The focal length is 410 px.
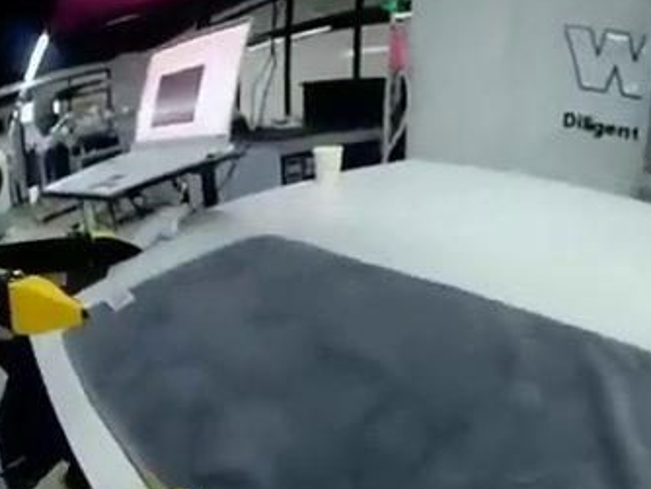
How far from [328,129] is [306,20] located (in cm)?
218.3

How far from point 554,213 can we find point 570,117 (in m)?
2.155

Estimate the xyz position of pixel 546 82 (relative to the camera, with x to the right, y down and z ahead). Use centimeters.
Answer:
(141.3, -117.5, 237.5)

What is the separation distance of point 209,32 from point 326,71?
152.82 inches

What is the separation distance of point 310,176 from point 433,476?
2601mm

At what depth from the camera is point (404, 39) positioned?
2.793 metres

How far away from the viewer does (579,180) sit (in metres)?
2.390

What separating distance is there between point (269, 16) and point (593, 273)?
529.6 centimetres

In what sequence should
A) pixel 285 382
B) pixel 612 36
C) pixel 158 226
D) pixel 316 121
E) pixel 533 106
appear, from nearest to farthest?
pixel 285 382 → pixel 158 226 → pixel 612 36 → pixel 533 106 → pixel 316 121

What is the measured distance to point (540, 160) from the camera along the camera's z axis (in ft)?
8.385

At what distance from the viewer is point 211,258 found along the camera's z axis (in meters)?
0.554

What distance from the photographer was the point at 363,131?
300.9cm

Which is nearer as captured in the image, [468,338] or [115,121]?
[468,338]

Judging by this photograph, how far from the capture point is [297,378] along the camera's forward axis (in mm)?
295

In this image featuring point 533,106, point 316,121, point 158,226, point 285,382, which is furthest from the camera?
point 316,121

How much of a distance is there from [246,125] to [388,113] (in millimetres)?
1127

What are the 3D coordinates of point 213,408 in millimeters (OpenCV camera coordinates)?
(-84, 111, 271)

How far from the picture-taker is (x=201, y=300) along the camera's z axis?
43.4cm

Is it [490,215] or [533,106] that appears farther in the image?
[533,106]

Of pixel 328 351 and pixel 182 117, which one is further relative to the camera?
pixel 182 117

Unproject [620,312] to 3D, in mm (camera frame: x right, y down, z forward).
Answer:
(304, 62, 344)

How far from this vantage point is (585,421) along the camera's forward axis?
213 mm

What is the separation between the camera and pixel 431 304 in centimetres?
38.6
